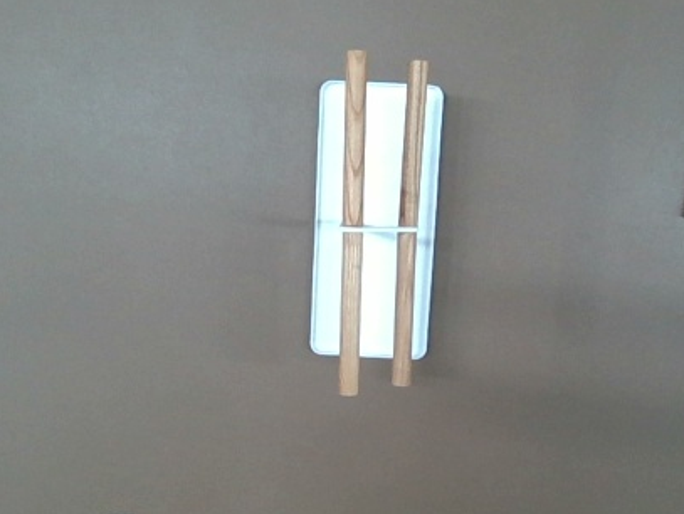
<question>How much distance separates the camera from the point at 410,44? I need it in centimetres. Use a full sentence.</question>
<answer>The point at 410,44 sits 57.1 cm from the camera.</answer>
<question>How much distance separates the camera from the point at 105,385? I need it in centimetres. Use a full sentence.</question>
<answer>The point at 105,385 sits 60.7 cm from the camera.</answer>
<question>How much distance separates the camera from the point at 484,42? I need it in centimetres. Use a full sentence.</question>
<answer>The point at 484,42 sits 56.8 cm from the camera.</answer>
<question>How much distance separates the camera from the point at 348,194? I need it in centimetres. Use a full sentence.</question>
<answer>The point at 348,194 sits 45.3 cm from the camera.</answer>
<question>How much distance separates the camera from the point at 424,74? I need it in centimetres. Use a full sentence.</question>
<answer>The point at 424,74 sits 46.8 cm from the camera.</answer>
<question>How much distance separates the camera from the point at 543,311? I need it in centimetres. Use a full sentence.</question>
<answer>The point at 543,311 sits 58.2 cm from the camera.</answer>
